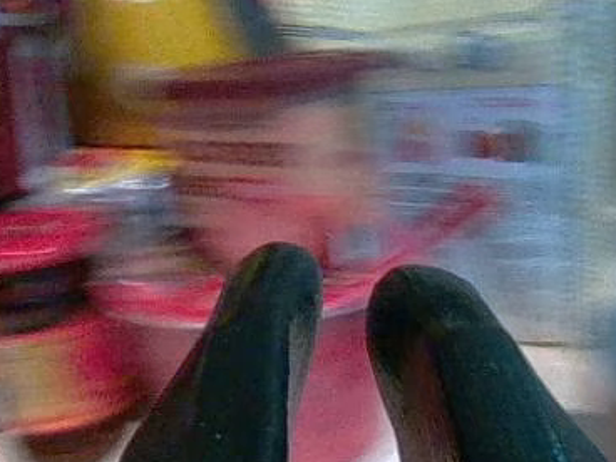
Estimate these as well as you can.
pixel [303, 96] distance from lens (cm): 23.5
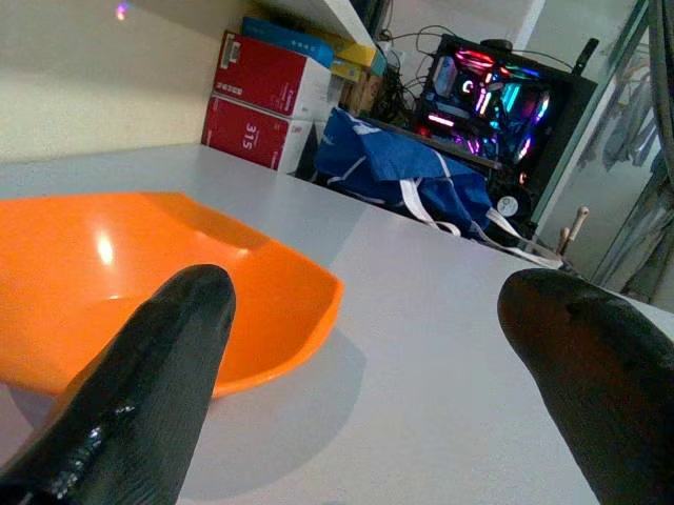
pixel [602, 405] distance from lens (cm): 7.0
